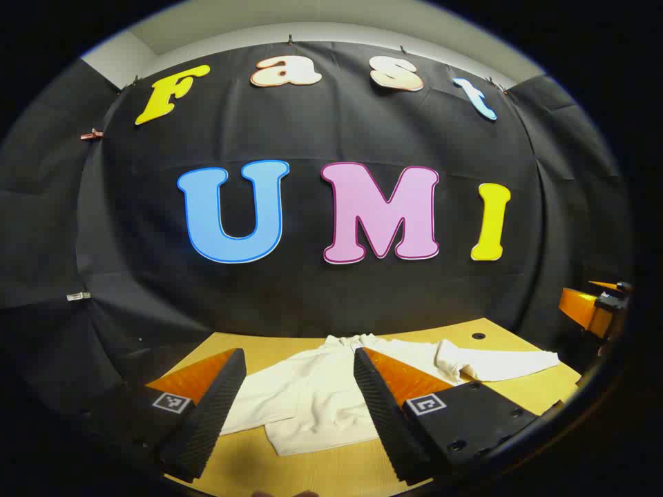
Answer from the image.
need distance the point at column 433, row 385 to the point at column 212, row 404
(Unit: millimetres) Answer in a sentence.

The straight-line distance between the point at column 433, row 385 and the point at column 212, row 404 is 109 millimetres.

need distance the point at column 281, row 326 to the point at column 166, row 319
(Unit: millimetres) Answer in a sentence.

The straight-line distance between the point at column 281, row 326 and the point at column 166, row 319 is 457 millimetres.

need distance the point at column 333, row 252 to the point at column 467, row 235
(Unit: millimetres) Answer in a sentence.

The straight-line distance between the point at column 333, row 252 and the point at column 467, row 235 is 448 millimetres.

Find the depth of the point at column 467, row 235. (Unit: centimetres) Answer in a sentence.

Relative to the camera, the point at column 467, row 235 sits at a depth of 63.0 centimetres.

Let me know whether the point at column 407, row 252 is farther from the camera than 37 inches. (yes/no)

no

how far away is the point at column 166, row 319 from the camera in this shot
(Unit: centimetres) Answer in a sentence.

Seen from the camera, the point at column 166, row 319 lies at a depth of 62.3 centimetres.

